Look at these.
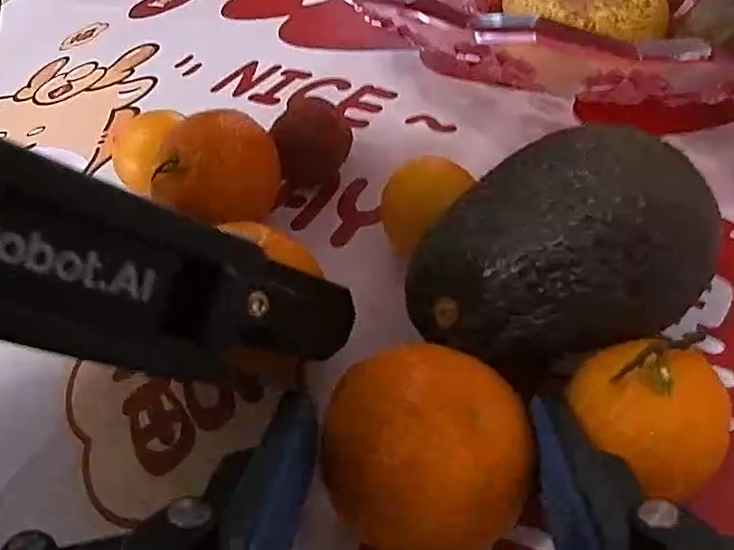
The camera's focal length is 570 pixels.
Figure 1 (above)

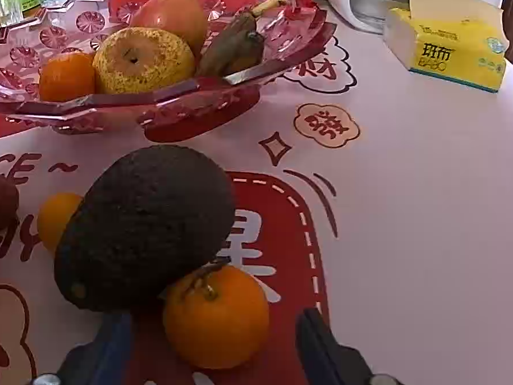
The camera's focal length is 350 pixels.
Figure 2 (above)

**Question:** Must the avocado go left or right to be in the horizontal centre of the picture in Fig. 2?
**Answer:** Right.

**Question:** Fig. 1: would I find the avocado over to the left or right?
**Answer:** Right.

